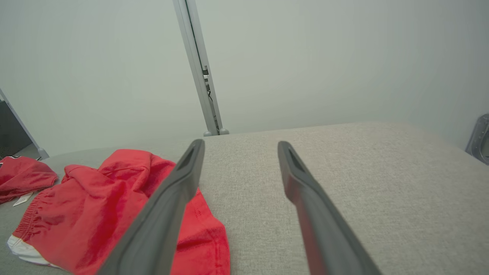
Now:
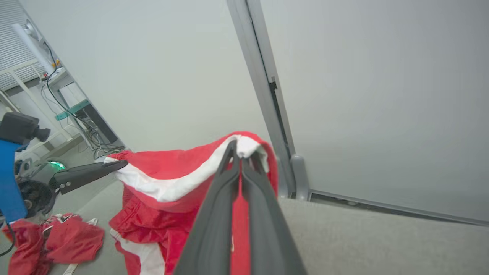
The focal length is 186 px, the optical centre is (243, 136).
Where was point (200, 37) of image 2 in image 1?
[150, 31]
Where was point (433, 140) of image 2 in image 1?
[299, 103]
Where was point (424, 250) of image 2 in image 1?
[289, 128]
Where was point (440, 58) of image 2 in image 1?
[293, 54]
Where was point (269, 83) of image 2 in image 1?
[203, 70]
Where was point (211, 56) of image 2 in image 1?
[158, 46]
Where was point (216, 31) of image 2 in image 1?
[164, 28]
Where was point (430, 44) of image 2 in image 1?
[287, 47]
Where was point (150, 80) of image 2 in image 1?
[91, 66]
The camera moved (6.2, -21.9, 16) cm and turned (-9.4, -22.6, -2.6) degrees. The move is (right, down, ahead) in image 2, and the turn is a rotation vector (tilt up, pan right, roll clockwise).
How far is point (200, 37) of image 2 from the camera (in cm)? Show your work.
Same point in image 1: (150, 31)
Lens distortion: small
With the camera's turn undone = (150, 31) rotated by (9.4, 22.6, 2.6) degrees = (230, -2)
Disparity in y = -2 - 37 = -39 px
Pixels from centre = -2 - 136 = -138 px
Depth = (focal length * move down - pixels from centre * move ahead) / disparity = (186 * (-21.9) - (-138) * 16) / (-39) = (-4073.4 - (-2208)) / (-39) = -1865.4 / (-39) = 47.8 cm
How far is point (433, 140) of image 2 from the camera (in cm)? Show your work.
Same point in image 1: (299, 103)
Lens distortion: too large to triangulate
Depth ≈ 38.0 cm
